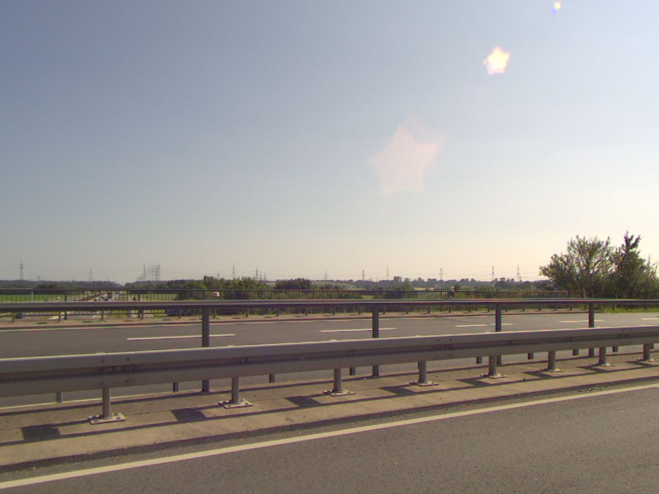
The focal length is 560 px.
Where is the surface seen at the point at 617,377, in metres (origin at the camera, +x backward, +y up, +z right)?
(-8.16, -1.85, 4.25)

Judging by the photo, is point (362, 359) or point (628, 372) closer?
point (362, 359)

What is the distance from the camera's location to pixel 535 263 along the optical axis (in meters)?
41.8

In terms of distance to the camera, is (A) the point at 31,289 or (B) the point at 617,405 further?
(A) the point at 31,289

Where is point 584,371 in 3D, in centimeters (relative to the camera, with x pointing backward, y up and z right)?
(-835, -181, 385)

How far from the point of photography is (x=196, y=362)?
5431 mm

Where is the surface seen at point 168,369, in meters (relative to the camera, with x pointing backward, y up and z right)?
(-5.21, -1.12, -1.53)

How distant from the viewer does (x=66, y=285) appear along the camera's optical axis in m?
19.1

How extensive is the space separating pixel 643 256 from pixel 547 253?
326 inches

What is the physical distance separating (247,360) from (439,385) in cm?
269

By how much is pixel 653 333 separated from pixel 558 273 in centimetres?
3316

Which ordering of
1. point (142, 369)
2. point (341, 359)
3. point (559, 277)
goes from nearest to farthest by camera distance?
point (142, 369)
point (341, 359)
point (559, 277)

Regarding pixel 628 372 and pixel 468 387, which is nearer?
pixel 468 387

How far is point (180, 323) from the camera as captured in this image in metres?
18.1

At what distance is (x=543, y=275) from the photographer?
41769 millimetres

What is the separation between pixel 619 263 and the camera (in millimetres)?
40656

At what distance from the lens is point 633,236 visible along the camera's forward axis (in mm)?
40335

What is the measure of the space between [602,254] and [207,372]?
1637 inches

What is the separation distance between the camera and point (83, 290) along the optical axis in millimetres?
19365

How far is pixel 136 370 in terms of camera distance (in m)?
5.06

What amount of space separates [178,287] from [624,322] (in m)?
15.4

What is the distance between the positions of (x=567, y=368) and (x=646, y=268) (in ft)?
123

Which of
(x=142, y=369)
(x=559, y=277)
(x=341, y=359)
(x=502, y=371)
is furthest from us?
(x=559, y=277)
